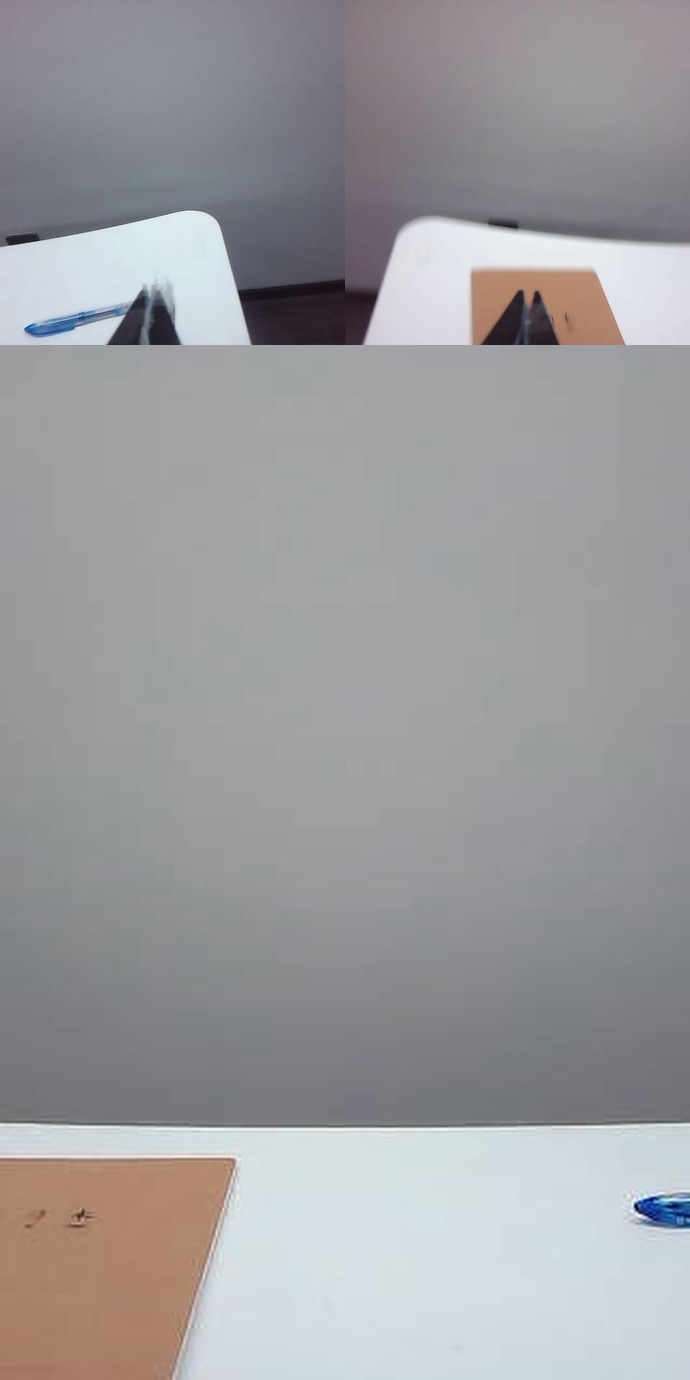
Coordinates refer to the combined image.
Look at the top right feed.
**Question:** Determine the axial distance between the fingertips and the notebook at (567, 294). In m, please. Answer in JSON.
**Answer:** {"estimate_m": 0.241}

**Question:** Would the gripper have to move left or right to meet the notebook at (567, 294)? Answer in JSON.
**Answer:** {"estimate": "right"}

